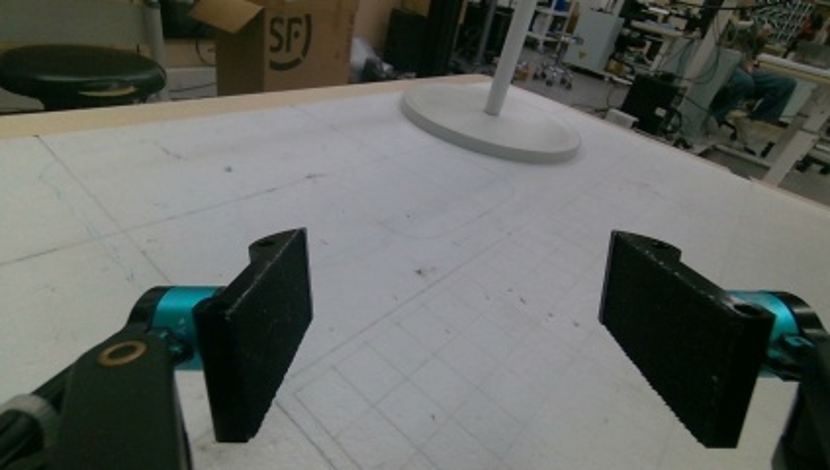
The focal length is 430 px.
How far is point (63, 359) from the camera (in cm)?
15.0
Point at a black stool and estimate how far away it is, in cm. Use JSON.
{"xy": [77, 77], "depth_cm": 87.9}
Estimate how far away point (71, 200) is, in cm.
22.7
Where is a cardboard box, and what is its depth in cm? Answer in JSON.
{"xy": [284, 38], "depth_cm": 164.3}
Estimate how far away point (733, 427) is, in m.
0.068
